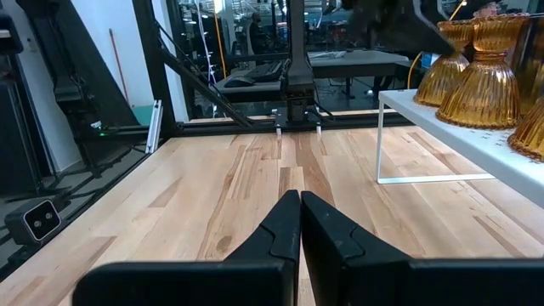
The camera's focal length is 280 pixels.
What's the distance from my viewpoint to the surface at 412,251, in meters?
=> I'd estimate 0.324 meters.
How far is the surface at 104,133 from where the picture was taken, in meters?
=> 0.790 meters or so.
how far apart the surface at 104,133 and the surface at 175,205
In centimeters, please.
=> Somewhere around 49.7 centimeters.
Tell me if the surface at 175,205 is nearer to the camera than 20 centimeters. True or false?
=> False
